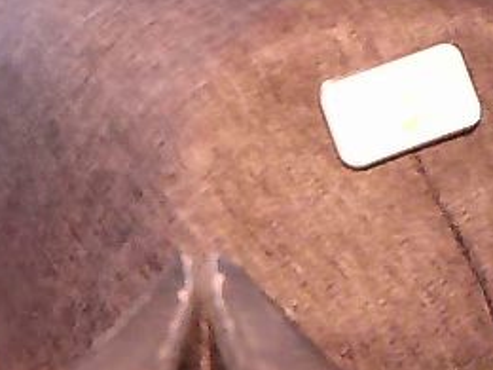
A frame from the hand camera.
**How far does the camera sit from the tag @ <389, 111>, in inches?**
10.8 inches.

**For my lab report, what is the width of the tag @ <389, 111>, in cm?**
2.8 centimetres.

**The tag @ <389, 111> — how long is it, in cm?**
4.9 centimetres.

